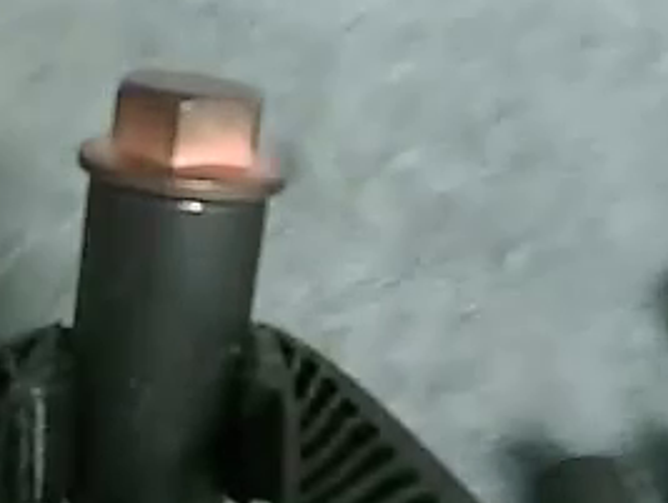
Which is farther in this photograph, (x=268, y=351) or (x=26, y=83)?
(x=26, y=83)

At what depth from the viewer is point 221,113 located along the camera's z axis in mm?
104

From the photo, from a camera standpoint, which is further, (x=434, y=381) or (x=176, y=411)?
(x=434, y=381)

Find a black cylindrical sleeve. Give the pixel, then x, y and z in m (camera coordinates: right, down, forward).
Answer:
(168, 301), at (-0.016, 0.005, 0.106)

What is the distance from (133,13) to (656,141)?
0.125 m

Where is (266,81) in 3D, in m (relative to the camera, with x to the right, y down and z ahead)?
(-0.015, -0.039, 0.260)

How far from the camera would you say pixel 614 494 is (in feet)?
0.664

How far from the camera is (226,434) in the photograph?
4.50 inches

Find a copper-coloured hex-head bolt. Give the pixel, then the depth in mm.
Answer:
[183, 131], 102 mm

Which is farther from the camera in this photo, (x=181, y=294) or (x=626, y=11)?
(x=626, y=11)

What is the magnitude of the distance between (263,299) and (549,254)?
6.2 cm

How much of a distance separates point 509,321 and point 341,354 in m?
0.035

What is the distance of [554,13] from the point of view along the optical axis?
286 mm

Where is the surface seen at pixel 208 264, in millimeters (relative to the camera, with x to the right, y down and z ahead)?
(-12, 1, 107)

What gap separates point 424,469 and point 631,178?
0.173 meters

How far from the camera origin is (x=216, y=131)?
104mm

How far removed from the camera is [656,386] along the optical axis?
0.760ft

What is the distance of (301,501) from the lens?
0.319 ft

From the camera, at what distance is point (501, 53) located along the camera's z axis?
0.275 metres
